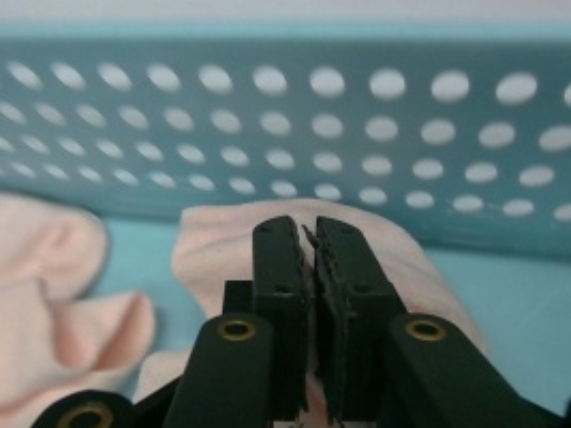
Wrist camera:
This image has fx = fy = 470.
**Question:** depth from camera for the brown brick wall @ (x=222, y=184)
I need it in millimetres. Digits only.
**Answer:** no brown brick wall in this image

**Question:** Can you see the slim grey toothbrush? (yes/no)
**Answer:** no

**Question:** Find the teal perforated basket and give the pixel.
**Answer:** (x=131, y=43)

